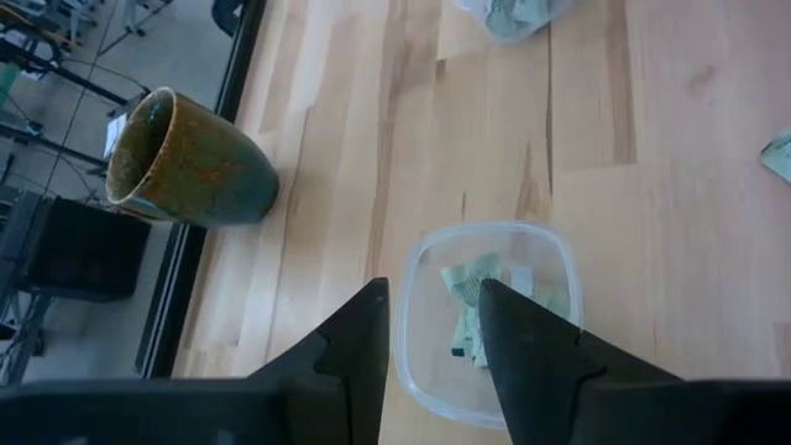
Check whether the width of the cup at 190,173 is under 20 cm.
Yep.
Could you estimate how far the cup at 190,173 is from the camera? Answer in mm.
293
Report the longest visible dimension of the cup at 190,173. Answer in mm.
137
